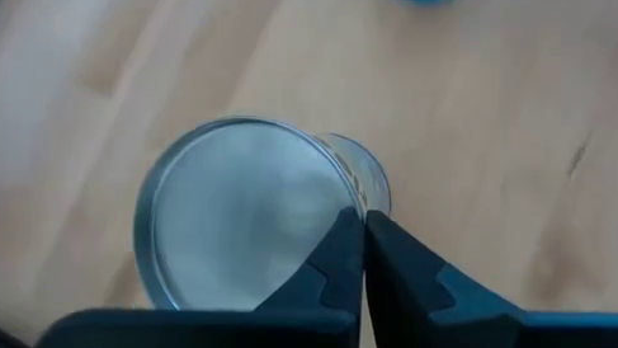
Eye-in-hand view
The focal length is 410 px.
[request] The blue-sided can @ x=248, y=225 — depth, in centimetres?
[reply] about 12.4 centimetres
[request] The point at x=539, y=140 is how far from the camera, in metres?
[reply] about 0.277 metres
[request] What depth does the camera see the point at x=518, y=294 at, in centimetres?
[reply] about 26.7 centimetres
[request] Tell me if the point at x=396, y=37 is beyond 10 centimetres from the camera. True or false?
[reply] true
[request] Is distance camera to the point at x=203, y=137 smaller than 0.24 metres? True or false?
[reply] true
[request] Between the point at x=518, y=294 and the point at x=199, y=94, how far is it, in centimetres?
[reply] about 26.6 centimetres
